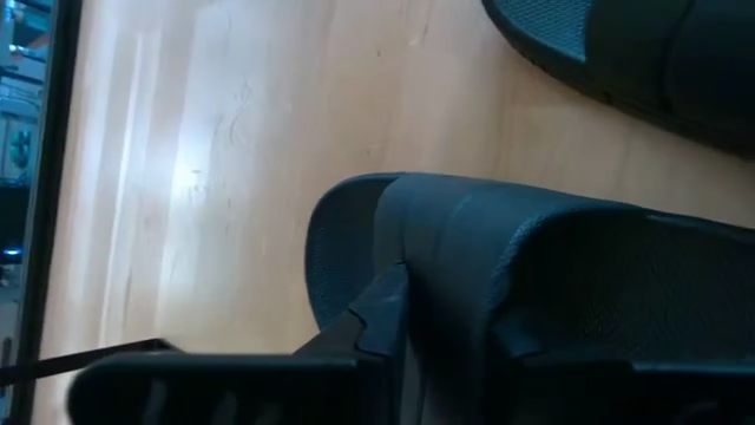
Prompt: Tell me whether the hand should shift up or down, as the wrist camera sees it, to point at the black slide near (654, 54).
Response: up

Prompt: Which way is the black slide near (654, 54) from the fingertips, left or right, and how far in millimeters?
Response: 56 right

